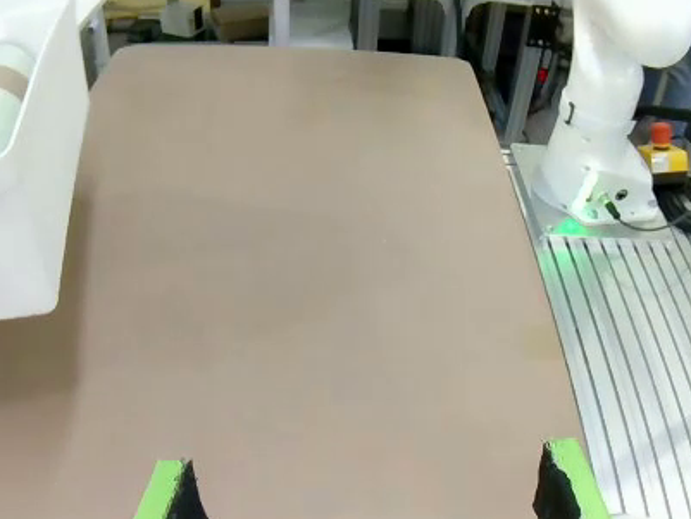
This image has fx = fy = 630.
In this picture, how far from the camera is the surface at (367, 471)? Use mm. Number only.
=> 484
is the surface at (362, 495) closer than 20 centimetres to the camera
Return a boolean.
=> False
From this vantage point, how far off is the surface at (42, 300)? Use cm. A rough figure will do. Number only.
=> 41
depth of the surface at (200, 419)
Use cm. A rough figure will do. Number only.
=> 51
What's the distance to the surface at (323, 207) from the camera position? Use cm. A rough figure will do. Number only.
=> 71
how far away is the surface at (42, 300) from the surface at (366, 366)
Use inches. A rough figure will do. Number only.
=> 11
